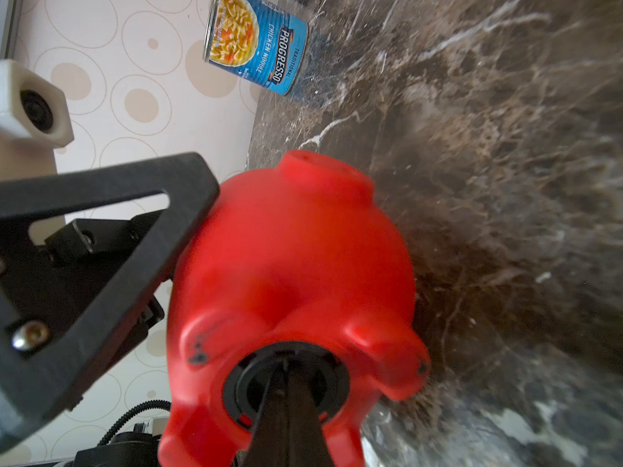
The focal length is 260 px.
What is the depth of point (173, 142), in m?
0.535
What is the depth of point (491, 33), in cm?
10.9
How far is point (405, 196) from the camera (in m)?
0.137
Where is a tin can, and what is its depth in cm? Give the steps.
Pixel: (256, 37)
Edge pixels: (209, 19), (301, 60)
Span in pixels = sqrt((301 - 209)^2 + (60 - 19)^2) = 101 px
True span: about 11.0 cm
Depth = focal length * true span / span in pixels = 260 * 11.0 / 101 = 28.3 cm
